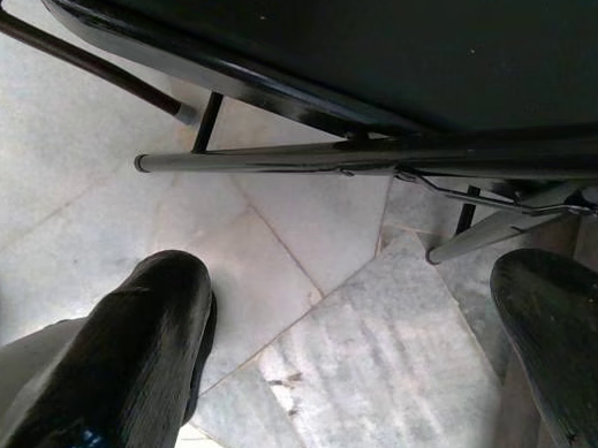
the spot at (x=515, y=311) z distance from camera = 0.091 meters.
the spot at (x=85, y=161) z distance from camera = 0.632 meters.
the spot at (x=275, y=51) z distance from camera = 0.257 meters.
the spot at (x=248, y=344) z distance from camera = 0.636 meters.
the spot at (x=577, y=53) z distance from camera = 0.305 meters.
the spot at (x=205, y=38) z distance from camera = 0.253 meters.
